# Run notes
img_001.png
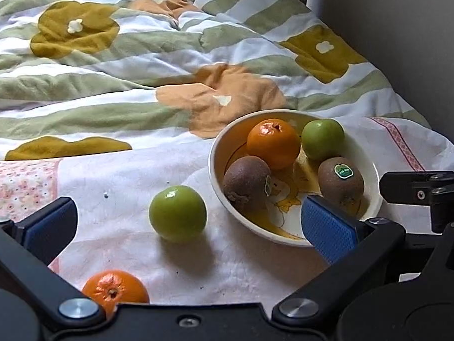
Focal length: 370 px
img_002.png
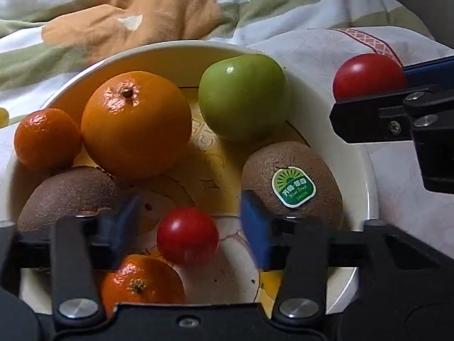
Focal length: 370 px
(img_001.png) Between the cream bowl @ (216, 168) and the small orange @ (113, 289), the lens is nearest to the small orange.
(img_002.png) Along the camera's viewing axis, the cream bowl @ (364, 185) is 18.2 centimetres out.
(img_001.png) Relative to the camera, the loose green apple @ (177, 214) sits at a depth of 34.1 centimetres.
